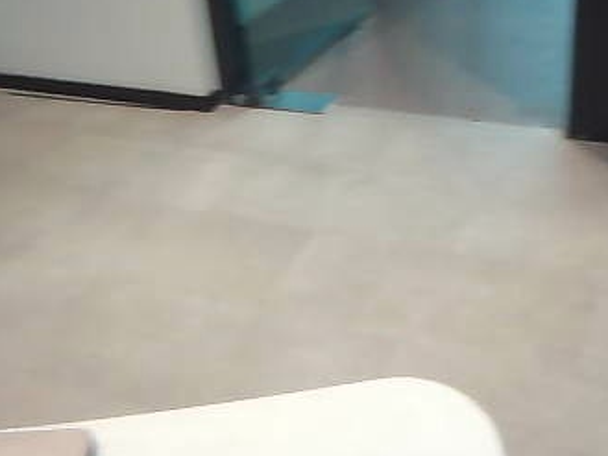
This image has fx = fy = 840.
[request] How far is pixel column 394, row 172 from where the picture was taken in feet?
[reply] 7.1 feet.
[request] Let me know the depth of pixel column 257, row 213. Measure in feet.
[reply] 6.7 feet.
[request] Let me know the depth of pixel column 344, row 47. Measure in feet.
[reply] 10.0 feet.
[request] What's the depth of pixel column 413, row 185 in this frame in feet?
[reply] 6.9 feet.
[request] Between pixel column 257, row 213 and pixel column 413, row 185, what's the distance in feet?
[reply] 1.3 feet.
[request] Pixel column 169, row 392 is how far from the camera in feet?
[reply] 4.9 feet.
